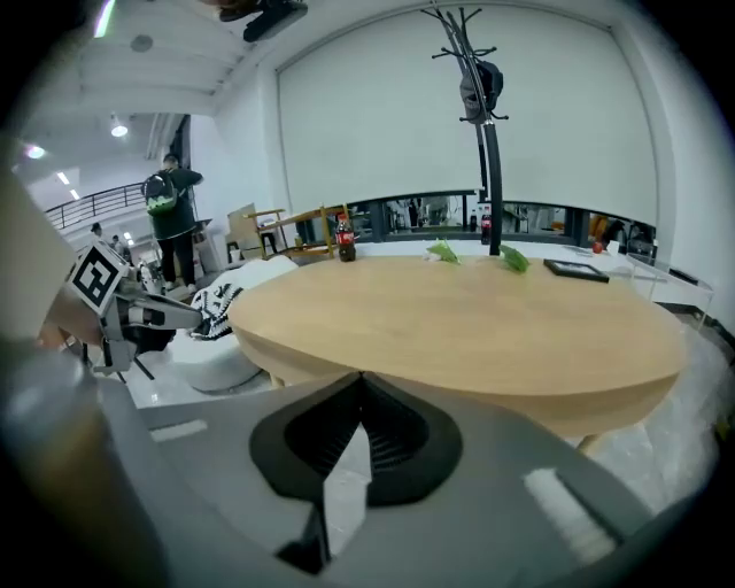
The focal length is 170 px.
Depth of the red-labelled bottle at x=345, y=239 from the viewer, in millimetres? ~552 millimetres.
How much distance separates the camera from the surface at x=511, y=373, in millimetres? ~110 millimetres.
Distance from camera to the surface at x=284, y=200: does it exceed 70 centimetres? Yes.
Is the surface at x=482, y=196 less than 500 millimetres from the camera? No.
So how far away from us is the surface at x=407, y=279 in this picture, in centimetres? ~35.2 centimetres.
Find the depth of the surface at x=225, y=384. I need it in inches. ~21.4 inches.
